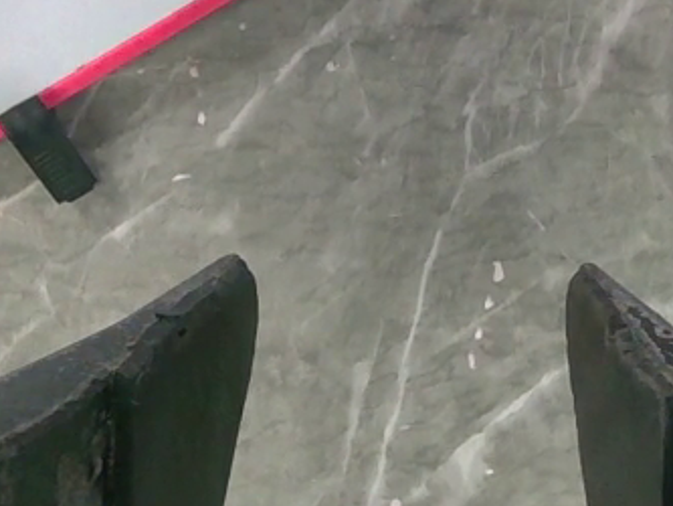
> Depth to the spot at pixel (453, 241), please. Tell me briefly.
The estimated depth of the spot at pixel (453, 241) from the camera is 29.1 centimeters.
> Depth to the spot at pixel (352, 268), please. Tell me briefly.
The estimated depth of the spot at pixel (352, 268) from the camera is 28.9 centimeters.
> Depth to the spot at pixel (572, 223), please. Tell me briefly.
The estimated depth of the spot at pixel (572, 223) from the camera is 29.4 centimeters.
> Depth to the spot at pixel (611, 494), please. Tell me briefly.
The estimated depth of the spot at pixel (611, 494) from the camera is 11.0 centimeters.
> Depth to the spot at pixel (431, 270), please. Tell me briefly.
The estimated depth of the spot at pixel (431, 270) from the camera is 29.0 centimeters.
